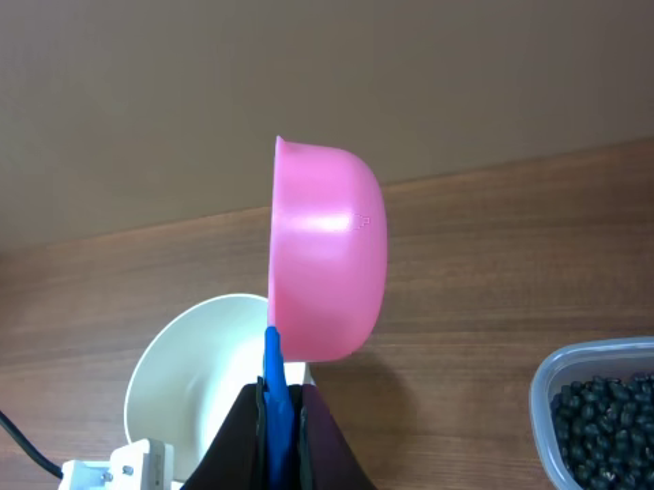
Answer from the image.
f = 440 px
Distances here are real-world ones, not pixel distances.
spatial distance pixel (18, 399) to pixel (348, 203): 63cm
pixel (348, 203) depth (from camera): 12cm
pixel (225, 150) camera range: 59cm
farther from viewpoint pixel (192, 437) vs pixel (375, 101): pixel (375, 101)
